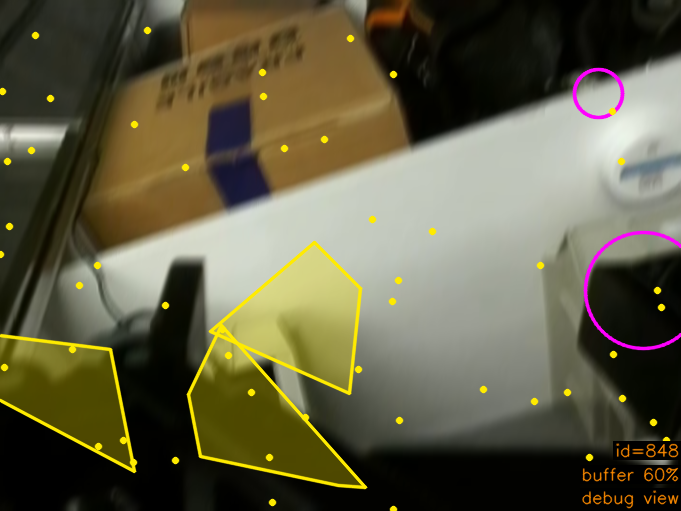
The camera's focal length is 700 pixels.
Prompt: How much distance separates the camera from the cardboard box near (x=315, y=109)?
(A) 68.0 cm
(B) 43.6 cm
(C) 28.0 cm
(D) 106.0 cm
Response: A

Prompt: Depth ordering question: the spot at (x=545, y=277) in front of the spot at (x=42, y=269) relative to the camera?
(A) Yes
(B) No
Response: B

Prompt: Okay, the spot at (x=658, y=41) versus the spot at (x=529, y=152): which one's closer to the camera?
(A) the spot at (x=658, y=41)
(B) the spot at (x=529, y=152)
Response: B

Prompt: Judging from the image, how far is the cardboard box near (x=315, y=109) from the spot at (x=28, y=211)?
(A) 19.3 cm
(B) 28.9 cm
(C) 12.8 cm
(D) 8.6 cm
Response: B

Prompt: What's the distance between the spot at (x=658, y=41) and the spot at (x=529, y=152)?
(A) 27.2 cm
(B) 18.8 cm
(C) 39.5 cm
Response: A

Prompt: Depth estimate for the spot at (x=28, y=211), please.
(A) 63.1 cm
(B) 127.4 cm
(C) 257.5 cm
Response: A

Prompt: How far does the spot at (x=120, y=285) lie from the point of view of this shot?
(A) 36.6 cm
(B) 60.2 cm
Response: B

